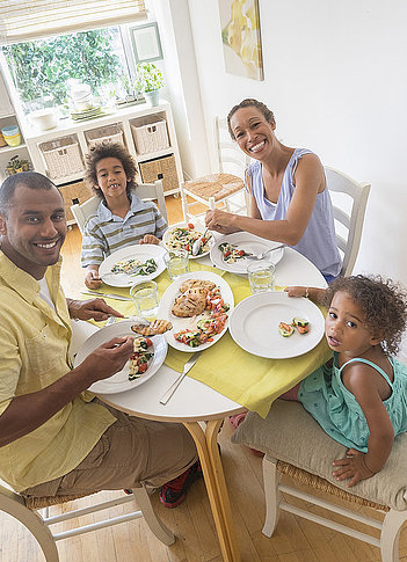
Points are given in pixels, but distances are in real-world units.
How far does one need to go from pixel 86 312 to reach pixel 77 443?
419 mm

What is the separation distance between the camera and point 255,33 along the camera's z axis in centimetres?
264

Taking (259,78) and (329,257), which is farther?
(259,78)

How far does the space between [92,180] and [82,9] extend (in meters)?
2.31

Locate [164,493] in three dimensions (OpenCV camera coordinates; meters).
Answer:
(-0.15, 0.82, 1.78)

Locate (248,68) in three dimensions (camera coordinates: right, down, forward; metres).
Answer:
(0.29, -1.36, 2.86)

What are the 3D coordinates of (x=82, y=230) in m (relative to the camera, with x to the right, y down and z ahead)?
(-0.56, -0.24, 2.11)

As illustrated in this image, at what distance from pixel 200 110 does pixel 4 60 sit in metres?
1.67

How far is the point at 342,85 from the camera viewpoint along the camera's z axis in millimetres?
2096

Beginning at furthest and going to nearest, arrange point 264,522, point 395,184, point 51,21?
point 51,21 → point 395,184 → point 264,522

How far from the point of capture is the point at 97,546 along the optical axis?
1.71 meters

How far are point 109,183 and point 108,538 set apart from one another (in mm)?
1439

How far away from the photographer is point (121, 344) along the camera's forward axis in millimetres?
1308

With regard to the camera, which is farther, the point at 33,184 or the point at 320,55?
the point at 320,55

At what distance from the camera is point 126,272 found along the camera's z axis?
1717mm

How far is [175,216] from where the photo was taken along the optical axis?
397 cm

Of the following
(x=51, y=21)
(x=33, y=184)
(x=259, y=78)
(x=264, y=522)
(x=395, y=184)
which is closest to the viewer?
(x=33, y=184)

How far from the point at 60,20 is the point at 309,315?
3443 millimetres

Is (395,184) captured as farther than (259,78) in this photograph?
No

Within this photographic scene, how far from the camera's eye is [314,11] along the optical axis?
2.12 m

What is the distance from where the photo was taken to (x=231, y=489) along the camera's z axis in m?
1.81

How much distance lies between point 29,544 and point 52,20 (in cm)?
360

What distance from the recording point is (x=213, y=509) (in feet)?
4.68
